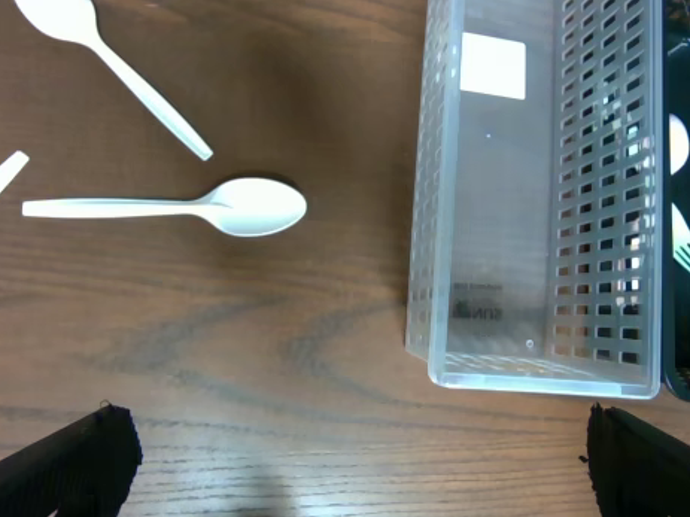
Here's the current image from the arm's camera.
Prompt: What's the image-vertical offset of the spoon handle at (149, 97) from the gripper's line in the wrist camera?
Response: 0.032 m up

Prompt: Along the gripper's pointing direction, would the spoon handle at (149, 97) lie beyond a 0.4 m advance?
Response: no

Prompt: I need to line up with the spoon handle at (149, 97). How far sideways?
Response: 0.131 m to the left

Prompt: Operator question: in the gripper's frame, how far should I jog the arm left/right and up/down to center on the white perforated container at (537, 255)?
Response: 0.129 m to the right, 0.076 m down

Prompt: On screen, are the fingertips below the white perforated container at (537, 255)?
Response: yes

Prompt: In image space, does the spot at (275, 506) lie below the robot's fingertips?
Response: yes

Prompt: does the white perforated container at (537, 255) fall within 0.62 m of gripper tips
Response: yes

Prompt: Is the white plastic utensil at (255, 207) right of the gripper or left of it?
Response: left

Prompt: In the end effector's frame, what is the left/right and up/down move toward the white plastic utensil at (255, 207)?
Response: 0.064 m to the left, 0.031 m down

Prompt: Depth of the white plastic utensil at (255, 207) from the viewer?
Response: about 0.305 m

